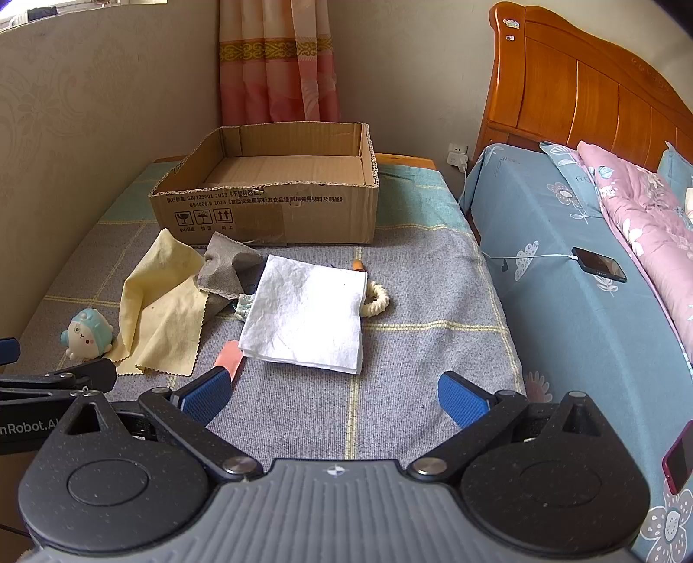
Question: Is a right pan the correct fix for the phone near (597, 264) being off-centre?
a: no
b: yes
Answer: b

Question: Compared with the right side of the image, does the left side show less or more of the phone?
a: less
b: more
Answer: a

